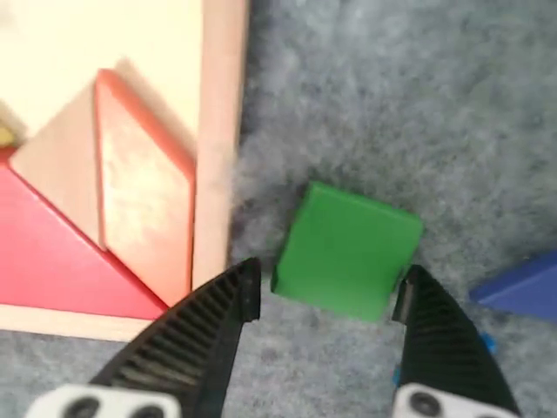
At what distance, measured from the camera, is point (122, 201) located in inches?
4.49

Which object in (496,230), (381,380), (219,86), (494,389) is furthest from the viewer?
(381,380)

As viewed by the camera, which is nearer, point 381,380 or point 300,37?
point 300,37

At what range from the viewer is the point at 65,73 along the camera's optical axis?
4.24 inches

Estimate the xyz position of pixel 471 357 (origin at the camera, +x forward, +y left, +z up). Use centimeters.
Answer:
(8.4, -4.2, -3.2)

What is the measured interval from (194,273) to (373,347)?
7.0 centimetres

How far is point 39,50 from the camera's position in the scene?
10.6 centimetres

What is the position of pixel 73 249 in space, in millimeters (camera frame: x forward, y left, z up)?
(118, 60, -13)

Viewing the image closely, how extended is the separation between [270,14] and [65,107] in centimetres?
5.9

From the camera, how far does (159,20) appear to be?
0.102 meters

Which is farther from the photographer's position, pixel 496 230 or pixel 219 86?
pixel 496 230

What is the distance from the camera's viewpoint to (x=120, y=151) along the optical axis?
0.358 ft

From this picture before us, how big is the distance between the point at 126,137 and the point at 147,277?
0.143 feet

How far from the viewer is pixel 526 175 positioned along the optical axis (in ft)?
0.381

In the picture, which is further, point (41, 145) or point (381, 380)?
point (381, 380)

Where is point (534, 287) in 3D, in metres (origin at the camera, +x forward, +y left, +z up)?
(0.119, -0.078, -0.025)

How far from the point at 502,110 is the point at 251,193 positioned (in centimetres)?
7.4

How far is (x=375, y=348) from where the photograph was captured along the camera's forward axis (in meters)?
0.141

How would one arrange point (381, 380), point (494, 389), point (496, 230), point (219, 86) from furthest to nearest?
point (381, 380) > point (496, 230) > point (219, 86) > point (494, 389)

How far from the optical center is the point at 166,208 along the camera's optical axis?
114 millimetres

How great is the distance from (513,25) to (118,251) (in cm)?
12.5

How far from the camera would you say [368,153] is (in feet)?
0.376

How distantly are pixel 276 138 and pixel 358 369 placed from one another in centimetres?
9.0
